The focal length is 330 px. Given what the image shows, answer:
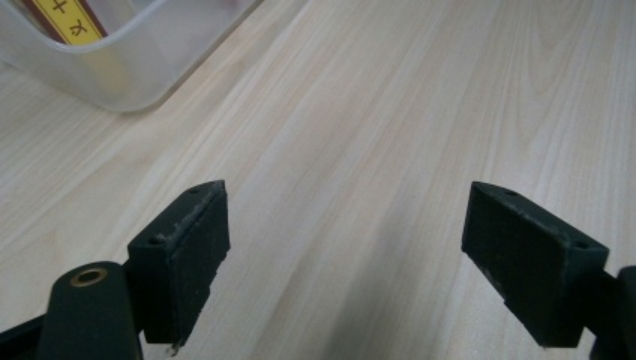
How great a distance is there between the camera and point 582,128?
0.173 m

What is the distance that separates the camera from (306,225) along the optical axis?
0.148 metres

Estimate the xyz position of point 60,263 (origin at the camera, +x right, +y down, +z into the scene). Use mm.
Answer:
(-113, 36, 141)

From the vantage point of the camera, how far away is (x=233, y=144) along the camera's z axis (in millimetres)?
171

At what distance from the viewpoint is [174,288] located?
0.065 m

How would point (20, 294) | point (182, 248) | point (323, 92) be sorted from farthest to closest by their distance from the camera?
1. point (323, 92)
2. point (20, 294)
3. point (182, 248)

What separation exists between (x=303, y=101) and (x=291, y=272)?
9.6cm

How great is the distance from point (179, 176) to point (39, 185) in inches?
2.73

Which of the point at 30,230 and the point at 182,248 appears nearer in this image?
the point at 182,248

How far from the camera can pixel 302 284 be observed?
0.136 m

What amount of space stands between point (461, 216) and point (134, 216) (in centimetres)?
15.2

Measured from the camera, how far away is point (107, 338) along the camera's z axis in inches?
1.91

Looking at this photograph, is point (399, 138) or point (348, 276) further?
point (399, 138)

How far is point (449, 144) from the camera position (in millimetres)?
169

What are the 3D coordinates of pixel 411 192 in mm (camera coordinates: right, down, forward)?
(45, 6, 155)

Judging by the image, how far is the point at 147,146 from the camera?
0.562ft

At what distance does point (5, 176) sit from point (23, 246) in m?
0.045
